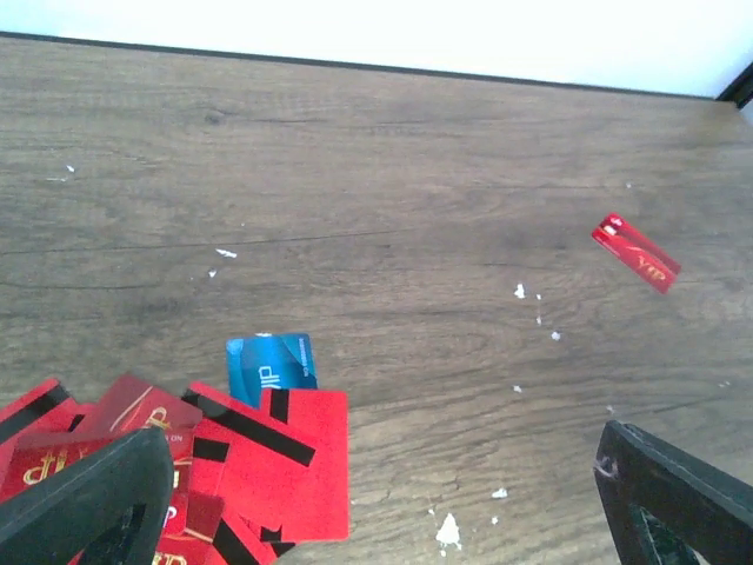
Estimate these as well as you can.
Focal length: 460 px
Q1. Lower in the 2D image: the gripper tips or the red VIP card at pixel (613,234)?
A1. the gripper tips

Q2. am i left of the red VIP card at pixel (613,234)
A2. yes

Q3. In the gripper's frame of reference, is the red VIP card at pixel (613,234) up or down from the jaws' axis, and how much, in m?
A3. 0.071 m down

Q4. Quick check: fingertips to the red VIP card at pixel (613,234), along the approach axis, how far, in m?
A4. 0.358 m

